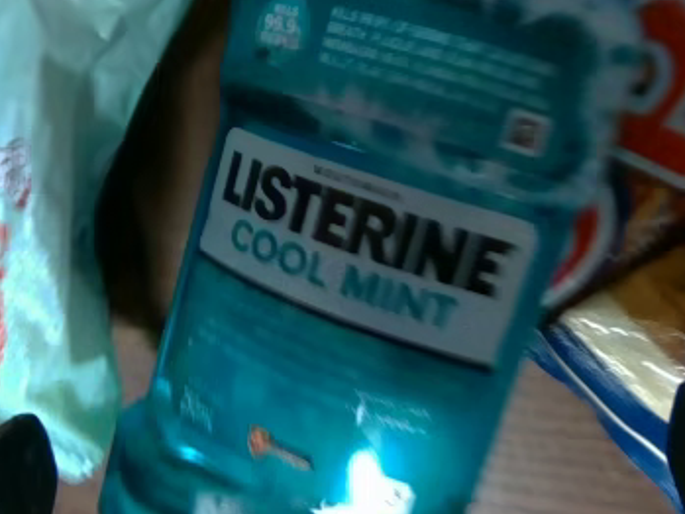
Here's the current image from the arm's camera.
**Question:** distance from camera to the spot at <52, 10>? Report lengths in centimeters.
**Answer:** 10

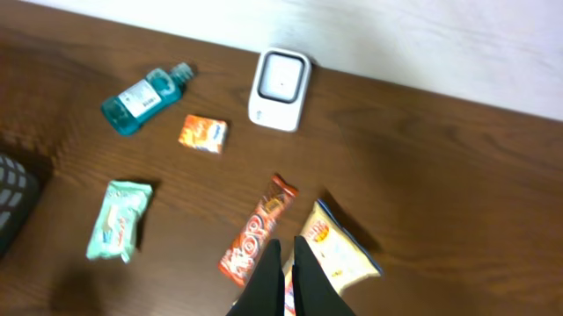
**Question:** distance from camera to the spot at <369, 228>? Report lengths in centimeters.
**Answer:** 49

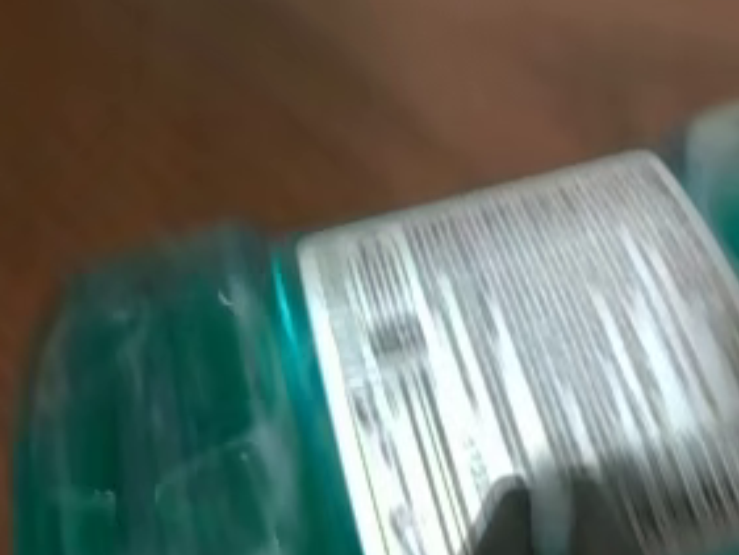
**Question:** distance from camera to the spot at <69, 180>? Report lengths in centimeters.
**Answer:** 19

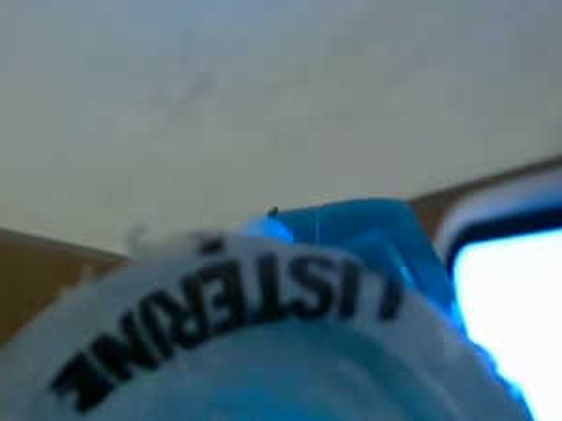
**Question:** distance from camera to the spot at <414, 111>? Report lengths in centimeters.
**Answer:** 24

